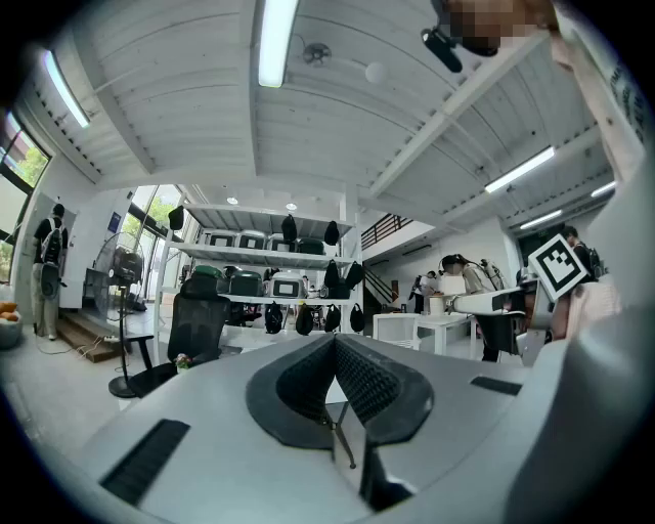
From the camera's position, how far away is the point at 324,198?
2.45 m

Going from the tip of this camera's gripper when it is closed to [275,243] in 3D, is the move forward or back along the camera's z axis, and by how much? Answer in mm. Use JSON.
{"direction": "forward", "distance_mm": 1396}

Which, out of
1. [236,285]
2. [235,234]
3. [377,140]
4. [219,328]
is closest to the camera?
[219,328]

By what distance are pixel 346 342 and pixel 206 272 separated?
63.53 inches

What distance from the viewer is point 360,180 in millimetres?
2396

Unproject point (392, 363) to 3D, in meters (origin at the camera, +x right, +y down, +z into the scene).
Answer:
(0.030, 0.052, 0.066)

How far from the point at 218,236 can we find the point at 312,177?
166.1cm

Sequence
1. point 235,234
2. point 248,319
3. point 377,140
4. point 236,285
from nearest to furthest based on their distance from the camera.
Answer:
point 236,285 < point 235,234 < point 377,140 < point 248,319

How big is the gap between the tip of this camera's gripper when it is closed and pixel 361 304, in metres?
1.45

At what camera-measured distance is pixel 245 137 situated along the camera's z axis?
1342 mm

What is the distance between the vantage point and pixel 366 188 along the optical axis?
100.62 inches

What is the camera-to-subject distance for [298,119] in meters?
1.37

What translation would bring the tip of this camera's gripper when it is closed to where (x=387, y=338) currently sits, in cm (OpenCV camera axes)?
(55.3, 72.9, 130.9)

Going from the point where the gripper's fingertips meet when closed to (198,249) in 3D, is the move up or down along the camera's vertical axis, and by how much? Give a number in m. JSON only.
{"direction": "up", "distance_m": 0.161}

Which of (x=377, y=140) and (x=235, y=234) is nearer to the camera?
(x=235, y=234)

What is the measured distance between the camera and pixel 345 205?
2272mm

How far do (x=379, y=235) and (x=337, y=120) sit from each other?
14.315 feet

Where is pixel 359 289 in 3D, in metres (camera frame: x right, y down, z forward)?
(0.282, 0.284, 1.529)

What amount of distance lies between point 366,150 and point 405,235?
3269 millimetres

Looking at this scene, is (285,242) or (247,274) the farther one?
(285,242)

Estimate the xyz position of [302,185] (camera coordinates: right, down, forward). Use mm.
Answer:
(-455, -1169, 2234)

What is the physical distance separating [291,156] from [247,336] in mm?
2296

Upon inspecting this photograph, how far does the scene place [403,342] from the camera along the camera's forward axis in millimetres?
1370

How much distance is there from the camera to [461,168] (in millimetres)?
1793

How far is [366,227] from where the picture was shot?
18.963 ft

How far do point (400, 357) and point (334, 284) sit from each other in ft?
4.49
